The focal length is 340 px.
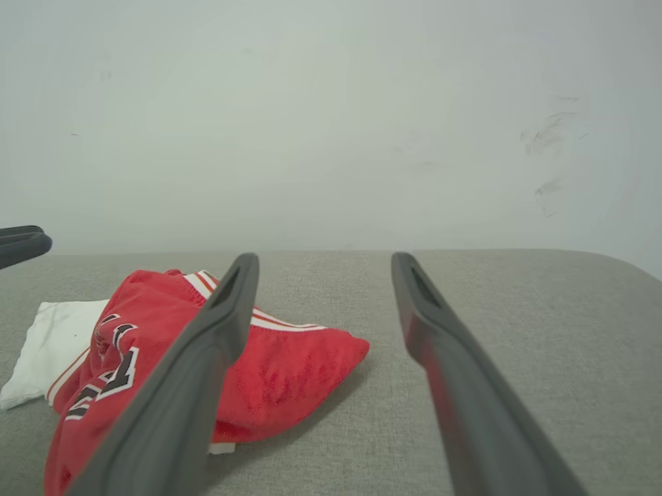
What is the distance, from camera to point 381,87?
53.0cm

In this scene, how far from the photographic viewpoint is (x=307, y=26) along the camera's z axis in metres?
0.499

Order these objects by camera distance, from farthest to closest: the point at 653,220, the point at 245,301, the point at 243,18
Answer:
the point at 653,220, the point at 243,18, the point at 245,301

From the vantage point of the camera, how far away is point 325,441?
0.694ft

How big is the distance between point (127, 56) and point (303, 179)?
35.4 centimetres

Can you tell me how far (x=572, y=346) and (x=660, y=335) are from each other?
0.091 m

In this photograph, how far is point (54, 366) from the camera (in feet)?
0.895

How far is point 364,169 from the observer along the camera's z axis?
592 mm

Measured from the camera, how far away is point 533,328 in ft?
0.968

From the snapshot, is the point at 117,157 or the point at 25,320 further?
the point at 117,157

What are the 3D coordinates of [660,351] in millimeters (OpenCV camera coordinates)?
(271, 85, 270)

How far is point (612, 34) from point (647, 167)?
22.7 centimetres

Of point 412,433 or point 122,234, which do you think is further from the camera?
point 122,234

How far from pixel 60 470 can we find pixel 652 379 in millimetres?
391

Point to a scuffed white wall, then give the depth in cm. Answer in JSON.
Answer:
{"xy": [325, 124], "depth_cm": 56.2}

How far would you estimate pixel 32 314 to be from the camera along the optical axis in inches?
13.51

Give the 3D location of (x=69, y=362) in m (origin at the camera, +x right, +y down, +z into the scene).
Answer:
(-0.222, 0.097, 0.276)

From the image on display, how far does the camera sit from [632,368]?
25.4 cm
